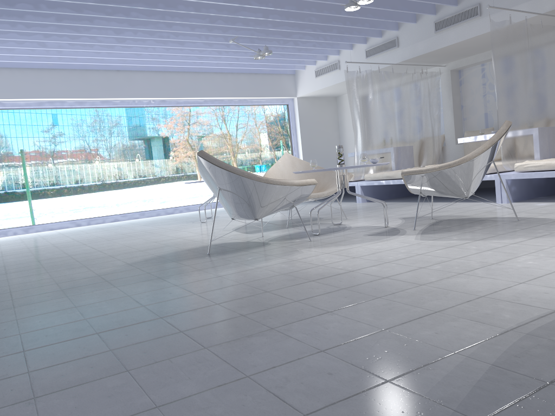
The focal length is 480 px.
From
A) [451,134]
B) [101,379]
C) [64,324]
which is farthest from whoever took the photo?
[451,134]

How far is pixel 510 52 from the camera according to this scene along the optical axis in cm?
498

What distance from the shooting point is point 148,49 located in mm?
6973

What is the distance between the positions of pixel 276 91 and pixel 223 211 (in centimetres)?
289

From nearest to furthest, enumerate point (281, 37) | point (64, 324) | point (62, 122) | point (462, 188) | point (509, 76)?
point (64, 324) → point (462, 188) → point (509, 76) → point (281, 37) → point (62, 122)

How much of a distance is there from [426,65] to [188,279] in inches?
242

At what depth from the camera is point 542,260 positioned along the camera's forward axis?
2.28m

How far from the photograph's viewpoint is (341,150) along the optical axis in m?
4.11

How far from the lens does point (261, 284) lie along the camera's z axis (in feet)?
7.81

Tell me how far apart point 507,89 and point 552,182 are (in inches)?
47.3

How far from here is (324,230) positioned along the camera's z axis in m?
4.19

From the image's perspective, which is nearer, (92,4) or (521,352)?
(521,352)

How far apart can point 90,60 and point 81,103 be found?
761 millimetres

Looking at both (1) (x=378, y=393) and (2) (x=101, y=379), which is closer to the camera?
(1) (x=378, y=393)

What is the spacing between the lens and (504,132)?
3.51 meters

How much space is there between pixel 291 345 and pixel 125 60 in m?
7.02

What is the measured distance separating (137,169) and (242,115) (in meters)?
2.72

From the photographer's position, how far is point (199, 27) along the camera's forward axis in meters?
6.26

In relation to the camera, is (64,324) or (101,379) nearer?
(101,379)

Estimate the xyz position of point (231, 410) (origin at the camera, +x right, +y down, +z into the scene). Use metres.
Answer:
(-0.11, 0.47, 1.12)

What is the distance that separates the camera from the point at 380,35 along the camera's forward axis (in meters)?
7.40

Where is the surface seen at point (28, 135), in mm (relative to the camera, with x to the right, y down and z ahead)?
(-4516, -1325, 8735)

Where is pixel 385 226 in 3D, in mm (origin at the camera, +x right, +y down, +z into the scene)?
(891, 155, 3981)
